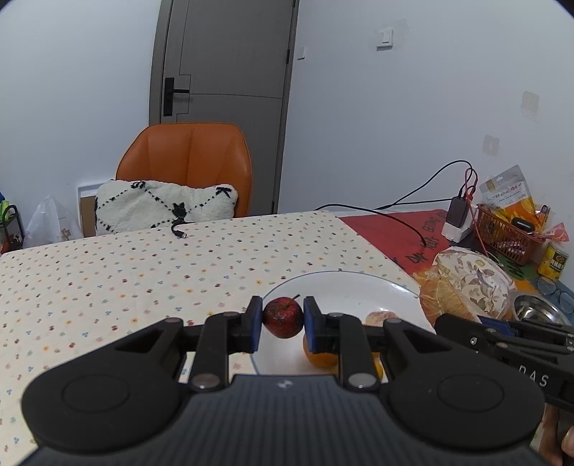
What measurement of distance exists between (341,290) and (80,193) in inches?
65.84

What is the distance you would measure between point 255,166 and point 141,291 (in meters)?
1.577

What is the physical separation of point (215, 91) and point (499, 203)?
1548 millimetres

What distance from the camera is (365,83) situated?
1007mm

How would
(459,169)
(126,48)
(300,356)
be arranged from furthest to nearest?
(126,48)
(459,169)
(300,356)

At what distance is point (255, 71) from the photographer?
1447mm

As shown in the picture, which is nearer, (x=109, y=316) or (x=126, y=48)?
(x=109, y=316)

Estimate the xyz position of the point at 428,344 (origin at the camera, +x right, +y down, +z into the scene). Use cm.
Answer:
(5.3, 3.9, 8.2)

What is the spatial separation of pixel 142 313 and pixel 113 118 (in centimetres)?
148.4

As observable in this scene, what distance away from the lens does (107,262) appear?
1.110ft

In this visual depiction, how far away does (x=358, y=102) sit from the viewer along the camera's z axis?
107.3cm

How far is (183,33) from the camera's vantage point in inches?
44.51

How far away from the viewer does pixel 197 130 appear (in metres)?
0.849

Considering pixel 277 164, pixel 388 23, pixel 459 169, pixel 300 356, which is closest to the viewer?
pixel 300 356

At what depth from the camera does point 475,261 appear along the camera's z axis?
31.0 cm

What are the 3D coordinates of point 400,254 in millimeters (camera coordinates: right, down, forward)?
(212, 28, 454)

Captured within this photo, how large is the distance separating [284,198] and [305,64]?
92.7 centimetres

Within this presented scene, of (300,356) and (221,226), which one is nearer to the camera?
(300,356)

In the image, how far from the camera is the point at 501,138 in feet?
1.797

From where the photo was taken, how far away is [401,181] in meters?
0.953

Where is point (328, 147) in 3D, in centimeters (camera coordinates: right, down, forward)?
(23.0, -48.5, 133.8)

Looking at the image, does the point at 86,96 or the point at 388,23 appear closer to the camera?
the point at 388,23

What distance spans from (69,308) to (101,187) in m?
0.634
